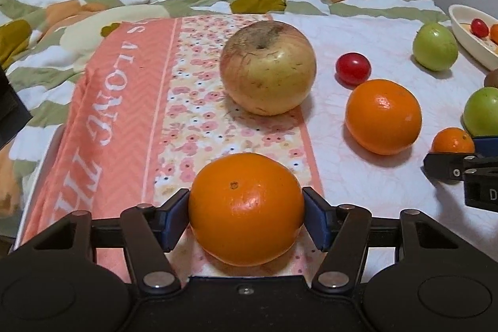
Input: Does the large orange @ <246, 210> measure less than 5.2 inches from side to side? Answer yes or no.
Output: yes
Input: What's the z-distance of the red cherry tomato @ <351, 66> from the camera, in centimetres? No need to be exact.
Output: Somewhere near 25 centimetres.
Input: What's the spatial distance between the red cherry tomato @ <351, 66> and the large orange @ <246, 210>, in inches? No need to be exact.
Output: My estimate is 7 inches.
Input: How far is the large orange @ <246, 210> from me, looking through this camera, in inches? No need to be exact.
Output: Roughly 5 inches.
